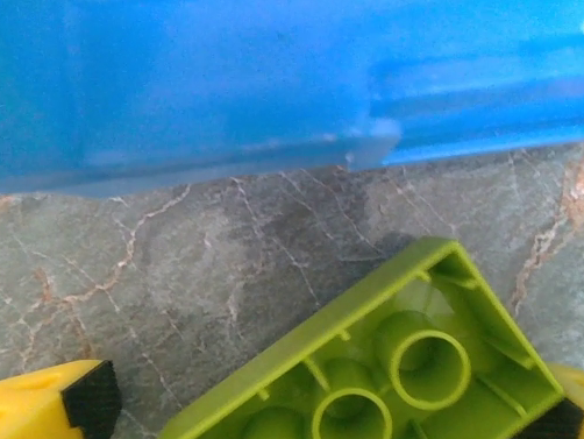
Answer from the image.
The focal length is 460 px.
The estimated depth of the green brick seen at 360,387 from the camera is 7.5 cm.
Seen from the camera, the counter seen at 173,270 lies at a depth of 9.6 cm.
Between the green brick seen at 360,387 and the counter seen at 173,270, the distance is 4.5 cm.
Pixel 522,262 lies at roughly 9.6 cm from the camera.
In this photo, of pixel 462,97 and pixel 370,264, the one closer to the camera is pixel 462,97.
